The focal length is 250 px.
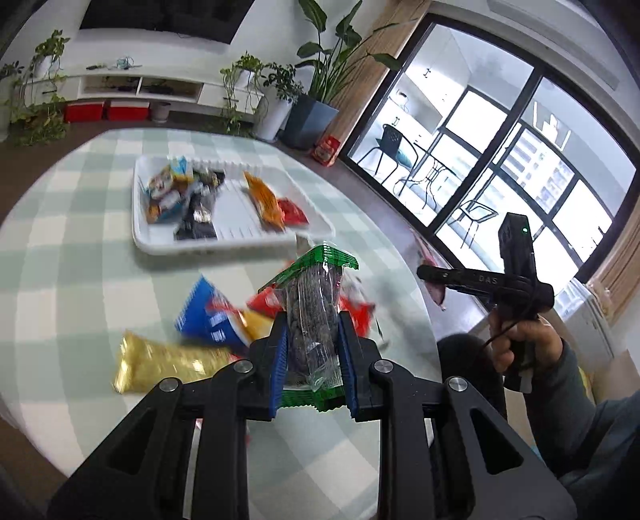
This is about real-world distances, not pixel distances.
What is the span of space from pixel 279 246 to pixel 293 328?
0.796 feet

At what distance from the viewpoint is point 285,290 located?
4.74 inches

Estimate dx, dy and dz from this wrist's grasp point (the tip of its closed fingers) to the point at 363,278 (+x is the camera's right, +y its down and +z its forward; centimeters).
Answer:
(8.2, -0.1, 25.7)

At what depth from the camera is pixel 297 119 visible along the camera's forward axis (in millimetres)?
2162

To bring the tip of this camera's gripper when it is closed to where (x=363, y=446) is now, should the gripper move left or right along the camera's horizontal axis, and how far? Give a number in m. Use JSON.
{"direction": "right", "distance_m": 0.050}

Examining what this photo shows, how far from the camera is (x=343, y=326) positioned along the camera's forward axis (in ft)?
0.338

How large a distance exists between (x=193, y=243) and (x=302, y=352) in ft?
0.630

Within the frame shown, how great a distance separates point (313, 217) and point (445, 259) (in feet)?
7.974

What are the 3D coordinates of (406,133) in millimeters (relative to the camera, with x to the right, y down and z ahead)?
(1381, -1795, 3114)

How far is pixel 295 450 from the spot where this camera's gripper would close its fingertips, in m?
0.131

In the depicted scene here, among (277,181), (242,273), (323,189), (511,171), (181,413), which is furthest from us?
(511,171)

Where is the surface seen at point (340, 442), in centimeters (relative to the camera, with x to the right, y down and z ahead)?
(2.6, 17.1, 18.0)

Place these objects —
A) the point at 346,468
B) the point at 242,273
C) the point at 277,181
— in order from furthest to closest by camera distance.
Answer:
the point at 277,181
the point at 242,273
the point at 346,468

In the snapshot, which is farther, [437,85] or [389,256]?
[437,85]

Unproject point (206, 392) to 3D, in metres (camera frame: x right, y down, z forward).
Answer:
(-0.034, 0.044, 0.066)

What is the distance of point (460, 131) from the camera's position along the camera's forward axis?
9.830 feet

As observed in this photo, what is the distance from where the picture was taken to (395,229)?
2200 millimetres

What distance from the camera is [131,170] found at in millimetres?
301

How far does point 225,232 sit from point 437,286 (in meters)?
0.273

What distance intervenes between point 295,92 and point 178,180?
2.127 metres

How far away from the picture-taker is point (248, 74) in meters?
1.551

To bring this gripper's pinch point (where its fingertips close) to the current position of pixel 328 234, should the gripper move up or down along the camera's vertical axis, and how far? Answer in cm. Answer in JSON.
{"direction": "up", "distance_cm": 7.0}

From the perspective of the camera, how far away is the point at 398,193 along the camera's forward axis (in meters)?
2.903

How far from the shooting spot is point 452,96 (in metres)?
2.877

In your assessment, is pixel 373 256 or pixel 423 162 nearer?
pixel 373 256

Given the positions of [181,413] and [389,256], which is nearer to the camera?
[181,413]

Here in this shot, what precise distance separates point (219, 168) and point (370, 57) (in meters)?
2.852
